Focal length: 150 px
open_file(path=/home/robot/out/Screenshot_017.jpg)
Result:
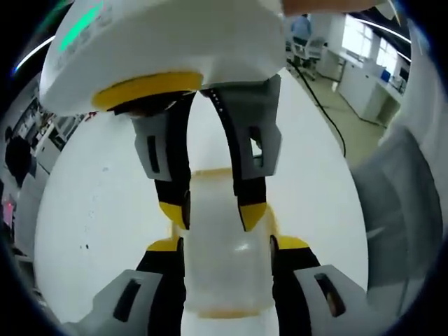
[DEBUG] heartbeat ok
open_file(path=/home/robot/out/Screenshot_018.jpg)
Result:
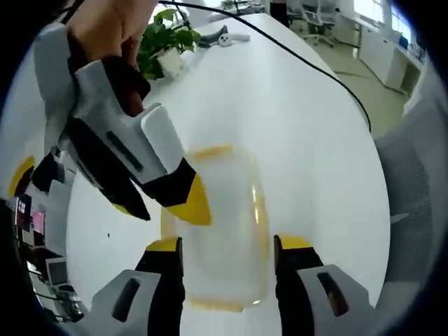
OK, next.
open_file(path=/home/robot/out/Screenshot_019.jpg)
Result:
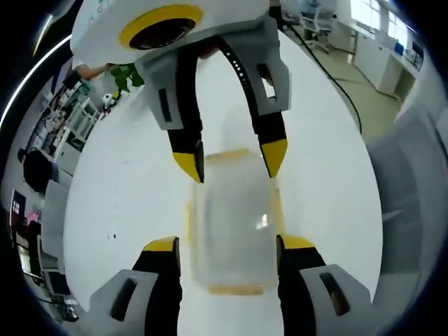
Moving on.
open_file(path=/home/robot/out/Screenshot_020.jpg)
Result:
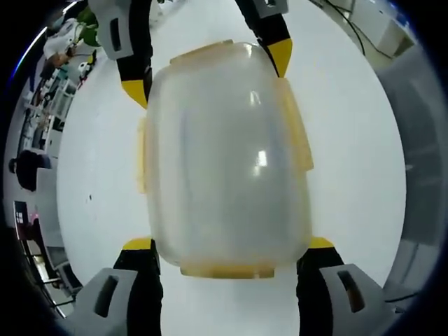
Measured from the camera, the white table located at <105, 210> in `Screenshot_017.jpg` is 235 mm away.
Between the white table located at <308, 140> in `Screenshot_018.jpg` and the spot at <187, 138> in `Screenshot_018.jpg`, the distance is 228 mm.
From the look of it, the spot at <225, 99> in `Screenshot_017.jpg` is 72 mm from the camera.
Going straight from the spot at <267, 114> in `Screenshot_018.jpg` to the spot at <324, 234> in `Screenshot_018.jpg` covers 226 mm.
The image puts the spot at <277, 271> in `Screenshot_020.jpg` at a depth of 129 mm.
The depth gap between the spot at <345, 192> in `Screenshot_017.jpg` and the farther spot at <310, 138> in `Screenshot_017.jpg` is 84 mm.
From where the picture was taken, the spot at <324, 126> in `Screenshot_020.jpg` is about 137 mm away.
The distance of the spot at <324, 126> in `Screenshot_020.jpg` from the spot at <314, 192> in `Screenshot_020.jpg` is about 74 mm.
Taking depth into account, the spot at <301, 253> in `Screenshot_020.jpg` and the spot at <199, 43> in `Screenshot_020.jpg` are 318 mm apart.
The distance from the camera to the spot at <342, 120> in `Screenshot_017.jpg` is 1607 mm.
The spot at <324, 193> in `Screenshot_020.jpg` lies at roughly 130 mm from the camera.
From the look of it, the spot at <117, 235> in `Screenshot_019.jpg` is 263 mm from the camera.
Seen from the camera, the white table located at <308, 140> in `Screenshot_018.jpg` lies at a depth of 217 mm.
